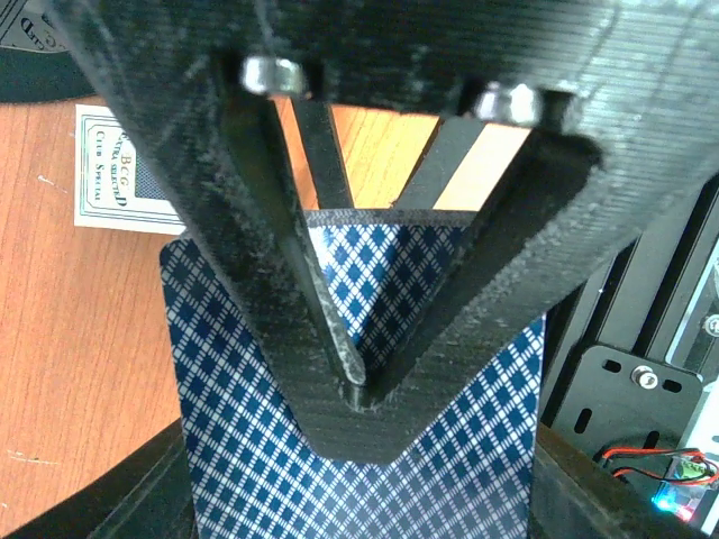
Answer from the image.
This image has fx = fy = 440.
Give the depth of point (112,312) relative to the camera. Answer in m. Roughly is fine. Number only. Answer: 0.26
Can you tell how far point (511,138) is from the camera (m)? Roughly is fine. Number only. Answer: 0.24
Work out whether point (337,363) or point (716,258) is the more distant one. Answer: point (716,258)
By how much does the camera's distance to point (643,459) exceed its distance to point (524,364) (m)? Roughly is fine. Number only. Answer: 0.18
Report the depth value at point (424,339). Answer in m. Roughly is fine. Number only. Answer: 0.06
